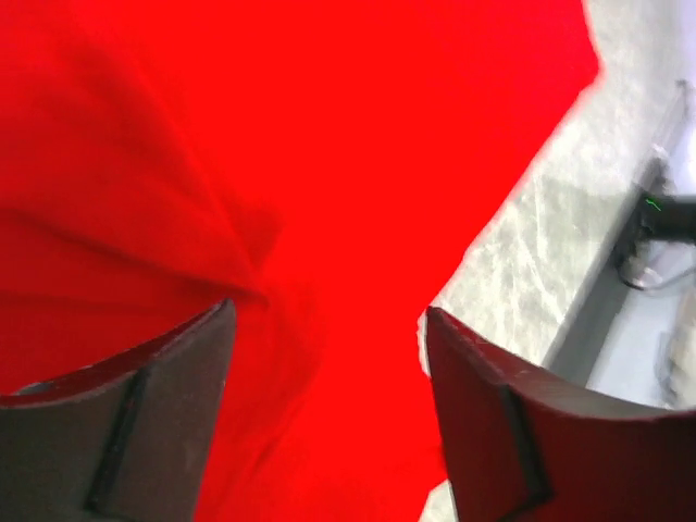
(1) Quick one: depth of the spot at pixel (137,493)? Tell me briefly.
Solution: The spot at pixel (137,493) sits 8.2 cm from the camera.
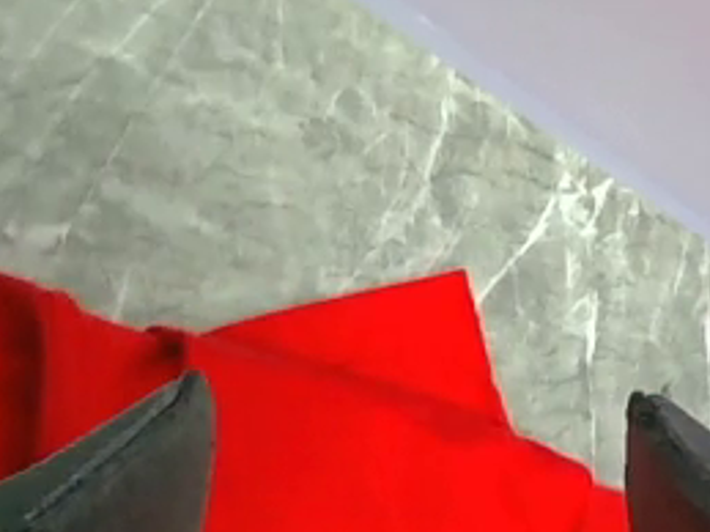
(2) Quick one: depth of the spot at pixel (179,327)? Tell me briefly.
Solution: The spot at pixel (179,327) sits 31.4 cm from the camera.
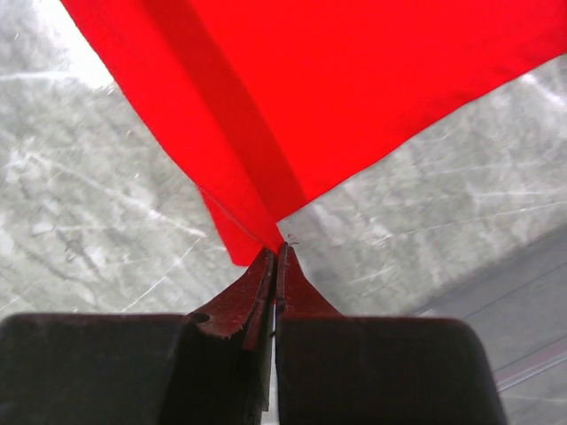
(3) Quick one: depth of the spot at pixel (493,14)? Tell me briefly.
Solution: The spot at pixel (493,14) sits 16.9 cm from the camera.
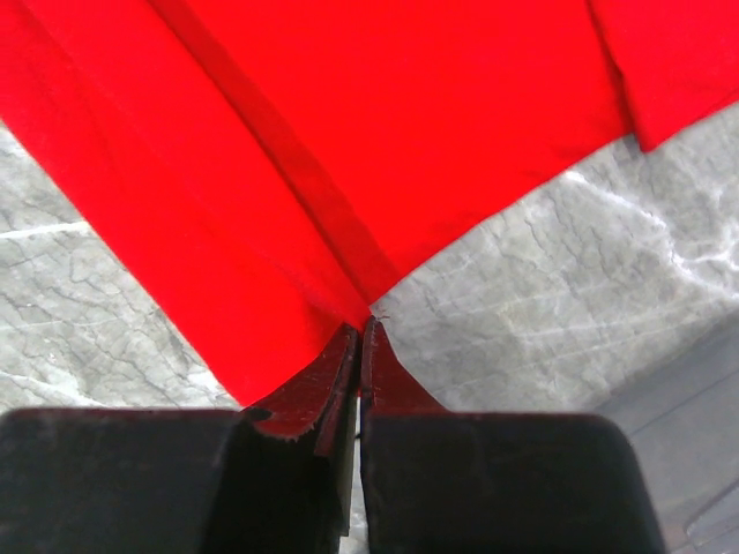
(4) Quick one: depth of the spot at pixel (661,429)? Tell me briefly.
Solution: The spot at pixel (661,429) sits 21.2 cm from the camera.
